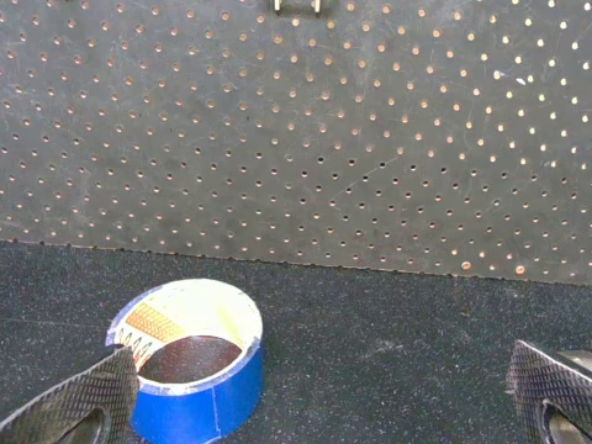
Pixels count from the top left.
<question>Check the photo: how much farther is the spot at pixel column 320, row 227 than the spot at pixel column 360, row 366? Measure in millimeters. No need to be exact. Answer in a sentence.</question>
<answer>I'd say 84mm.</answer>
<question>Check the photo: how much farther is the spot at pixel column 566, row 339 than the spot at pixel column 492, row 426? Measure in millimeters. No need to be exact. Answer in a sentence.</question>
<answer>I'd say 61mm.</answer>
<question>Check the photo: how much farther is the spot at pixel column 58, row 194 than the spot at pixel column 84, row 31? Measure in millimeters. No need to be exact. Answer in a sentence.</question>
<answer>I'd say 65mm.</answer>
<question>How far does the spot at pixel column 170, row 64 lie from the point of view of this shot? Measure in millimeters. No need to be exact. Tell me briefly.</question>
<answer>Approximately 316mm.</answer>
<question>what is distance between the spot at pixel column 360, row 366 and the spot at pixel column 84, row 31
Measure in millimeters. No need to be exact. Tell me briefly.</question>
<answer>319mm</answer>
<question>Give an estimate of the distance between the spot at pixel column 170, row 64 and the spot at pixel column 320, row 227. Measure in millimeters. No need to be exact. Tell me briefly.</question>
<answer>Just about 178mm.</answer>
